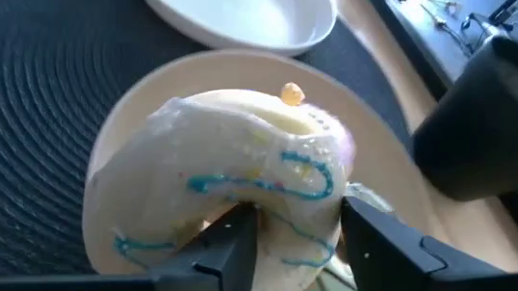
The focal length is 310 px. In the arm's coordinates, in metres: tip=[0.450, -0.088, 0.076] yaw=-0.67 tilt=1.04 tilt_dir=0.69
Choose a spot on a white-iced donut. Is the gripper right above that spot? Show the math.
White-iced donut: at (241, 189)
Where the gripper would land: (303, 208)
Offset right in the picture ≈ -0.025 m
Offset up in the picture ≈ -0.003 m
Picture right, in the arm's axes = (cos(yaw), sin(yaw)) = (cos(-0.67), sin(-0.67)) = (0.784, -0.621)
Picture up, in the arm's axes = (-sin(yaw), cos(yaw)) = (0.621, 0.784)
Move = offset right · picture right + offset up · picture up = -0.025 · (0.784, -0.621) + (-0.003) · (0.621, 0.784) = (-0.021, 0.013) m
Goal = tip + move = (0.450, -0.088) + (-0.021, 0.013) = (0.429, -0.075) m
Length of the move = √((-0.021)² + 0.013²) = 0.025 m
Lined up (within 0.02 m)? 0.025 ≥ 0.02, so no
